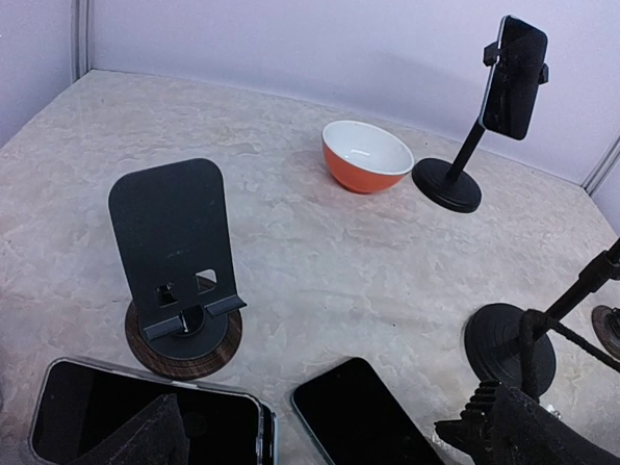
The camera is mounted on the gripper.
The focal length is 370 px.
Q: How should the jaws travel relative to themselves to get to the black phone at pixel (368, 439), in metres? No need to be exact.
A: 0.02 right / 0.15 down / 0.08 forward
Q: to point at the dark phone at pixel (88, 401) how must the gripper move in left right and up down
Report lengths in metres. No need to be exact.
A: 0.16 left / 0.09 down
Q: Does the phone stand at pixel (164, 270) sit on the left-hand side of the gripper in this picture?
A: Yes.
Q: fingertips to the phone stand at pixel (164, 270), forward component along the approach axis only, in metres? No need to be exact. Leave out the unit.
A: 0.11
